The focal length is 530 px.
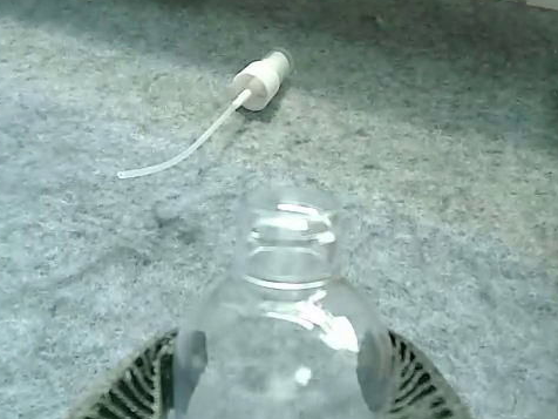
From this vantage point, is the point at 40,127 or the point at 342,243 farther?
the point at 40,127

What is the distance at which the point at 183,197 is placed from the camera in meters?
0.26

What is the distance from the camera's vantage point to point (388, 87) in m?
0.33

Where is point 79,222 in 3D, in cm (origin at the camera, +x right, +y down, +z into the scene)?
(-9.4, 0.6, 24.9)

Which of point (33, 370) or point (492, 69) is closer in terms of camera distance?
point (33, 370)

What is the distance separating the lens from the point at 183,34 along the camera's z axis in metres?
0.36

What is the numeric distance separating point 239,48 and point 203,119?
0.244 feet

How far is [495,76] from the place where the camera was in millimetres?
333

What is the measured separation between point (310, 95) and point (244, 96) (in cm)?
4.4

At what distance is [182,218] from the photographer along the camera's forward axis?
0.825 ft

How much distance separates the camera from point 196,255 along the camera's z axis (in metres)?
0.24

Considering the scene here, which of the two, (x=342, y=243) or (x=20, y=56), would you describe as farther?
(x=20, y=56)

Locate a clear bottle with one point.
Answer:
(287, 309)

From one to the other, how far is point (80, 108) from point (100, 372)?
168 mm

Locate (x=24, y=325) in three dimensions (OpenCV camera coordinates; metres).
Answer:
(-0.103, 0.047, 0.211)

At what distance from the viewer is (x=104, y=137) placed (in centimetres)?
29.0

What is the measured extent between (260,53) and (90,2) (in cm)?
13.7

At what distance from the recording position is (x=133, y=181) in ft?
0.88
